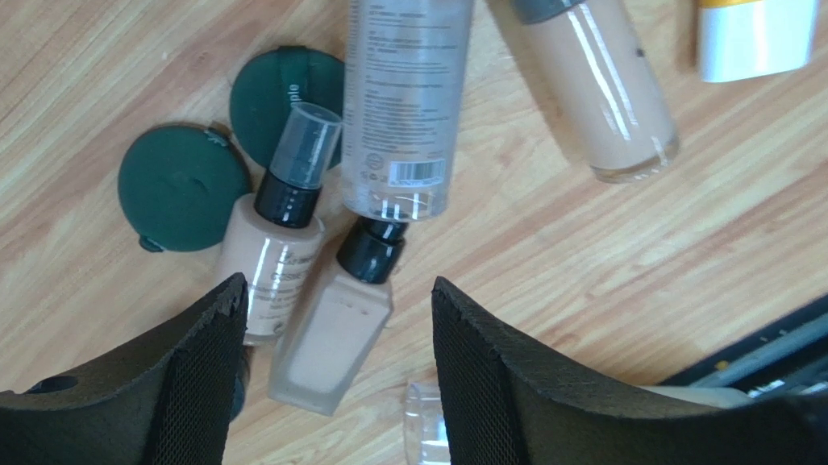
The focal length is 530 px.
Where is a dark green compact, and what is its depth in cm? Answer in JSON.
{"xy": [185, 178], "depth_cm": 21.1}
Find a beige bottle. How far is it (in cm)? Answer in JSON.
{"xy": [343, 313], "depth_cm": 21.1}
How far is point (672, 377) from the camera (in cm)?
27.2
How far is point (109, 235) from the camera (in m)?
0.227
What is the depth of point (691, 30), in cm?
19.7
